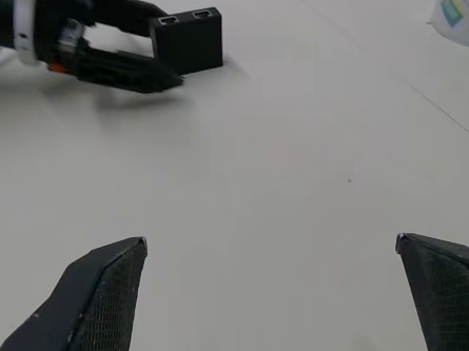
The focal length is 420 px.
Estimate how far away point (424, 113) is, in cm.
29.2
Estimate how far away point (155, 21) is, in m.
0.292
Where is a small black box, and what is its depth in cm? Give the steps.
Pixel: (186, 38)
Opposite edges: (154, 49), (221, 36)
Apparent size = sqrt((221 - 154)**2 + (49 - 36)**2) = 68 px
Actual size ~ 5.1 cm
Depth = focal length * actual size / apparent size = 420 * 5.1 / 68 = 31.5 cm
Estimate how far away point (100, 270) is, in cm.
7.7
